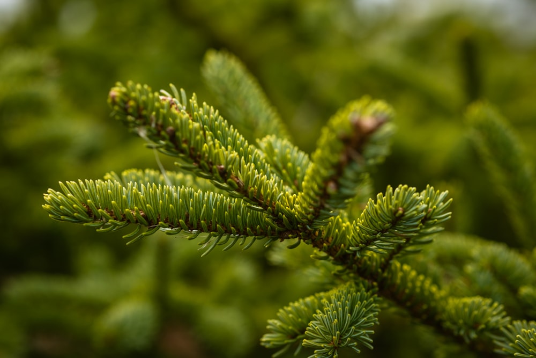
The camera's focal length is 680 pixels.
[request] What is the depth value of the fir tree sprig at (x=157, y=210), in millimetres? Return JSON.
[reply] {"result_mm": 276}
